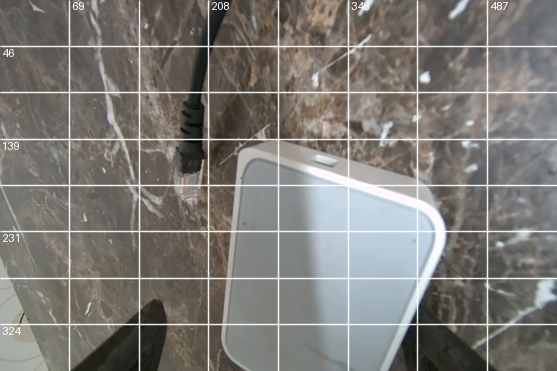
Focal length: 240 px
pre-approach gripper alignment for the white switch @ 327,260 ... right by 1 in and up by 1 in
